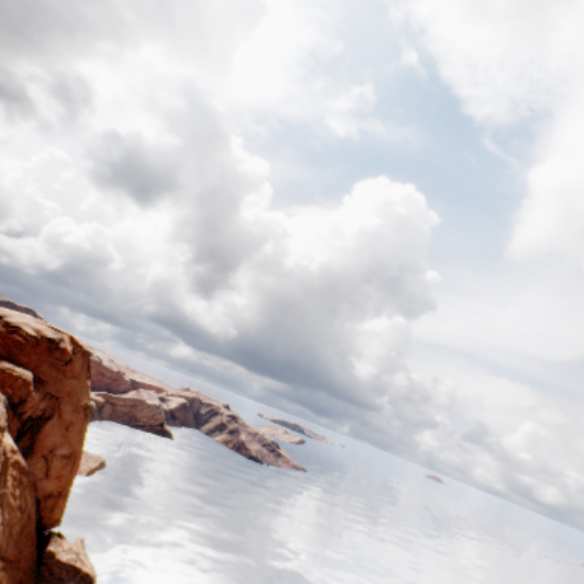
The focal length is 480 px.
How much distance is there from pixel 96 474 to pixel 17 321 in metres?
34.4

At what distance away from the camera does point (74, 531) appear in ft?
161

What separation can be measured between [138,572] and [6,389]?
872 inches

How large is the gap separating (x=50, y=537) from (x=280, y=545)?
39.7 m

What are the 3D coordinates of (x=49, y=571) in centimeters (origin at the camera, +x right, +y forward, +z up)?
(-2034, 3775, -2351)

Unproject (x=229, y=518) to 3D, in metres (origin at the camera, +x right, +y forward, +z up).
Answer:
(-10.14, 73.88, -36.55)

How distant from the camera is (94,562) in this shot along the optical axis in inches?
1742

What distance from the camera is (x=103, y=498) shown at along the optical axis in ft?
203

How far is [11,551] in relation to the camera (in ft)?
117

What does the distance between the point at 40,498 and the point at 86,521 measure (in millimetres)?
10113

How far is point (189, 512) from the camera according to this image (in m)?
69.6

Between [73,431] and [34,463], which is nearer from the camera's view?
[34,463]

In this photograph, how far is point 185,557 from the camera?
53.0 metres

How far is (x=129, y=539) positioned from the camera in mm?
52216

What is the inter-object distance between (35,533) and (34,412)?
416 inches

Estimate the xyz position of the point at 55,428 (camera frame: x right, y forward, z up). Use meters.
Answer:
(-24.18, 47.36, -14.23)

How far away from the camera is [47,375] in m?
46.5

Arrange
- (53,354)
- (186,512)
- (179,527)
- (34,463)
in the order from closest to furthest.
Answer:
(34,463), (53,354), (179,527), (186,512)

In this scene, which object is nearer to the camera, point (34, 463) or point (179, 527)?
point (34, 463)

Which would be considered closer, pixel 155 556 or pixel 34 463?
pixel 34 463

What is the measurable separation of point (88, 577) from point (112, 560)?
655 centimetres

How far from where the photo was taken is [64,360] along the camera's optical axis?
4915 cm

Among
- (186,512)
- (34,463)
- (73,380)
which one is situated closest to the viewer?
(34,463)
